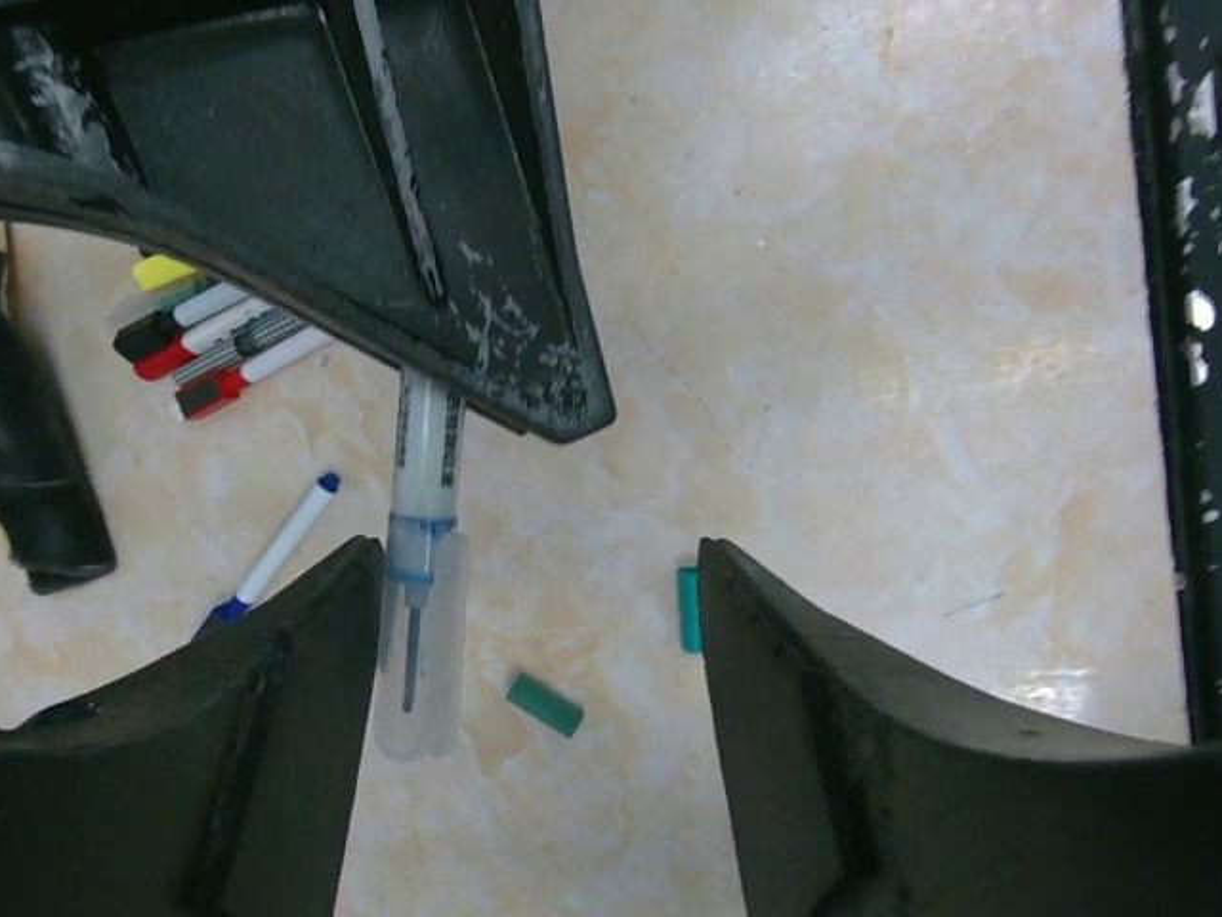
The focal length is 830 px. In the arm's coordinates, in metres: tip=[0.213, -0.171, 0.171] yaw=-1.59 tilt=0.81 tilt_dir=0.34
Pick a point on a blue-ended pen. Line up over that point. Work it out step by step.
Blue-ended pen: pixel (327, 486)
Going straight down, the gripper lands at: (695, 459)
Error right in the image ≈ -0.148 m
Error up in the image ≈ -0.016 m
Image right, in the arm's axes = (cos(yaw), sin(yaw)) = (cos(-1.59), sin(-1.59)) = (-0.019, -1.000)
Image up, in the arm's axes = (-sin(yaw), cos(yaw)) = (1.000, -0.019)
Move = error right * image right + error up * image up = -0.148 * (-0.019, -1.000) + (-0.016) * (1.000, -0.019) = (-0.013, 0.148) m
Target = tip + move = (0.213, -0.171) + (-0.013, 0.148) = (0.200, -0.023) m
Length of the move = sqrt((-0.013)^2 + 0.148^2) = 0.149 m
Lined up before the move (within 0.02 m)? 0.149 >= 0.02, so no
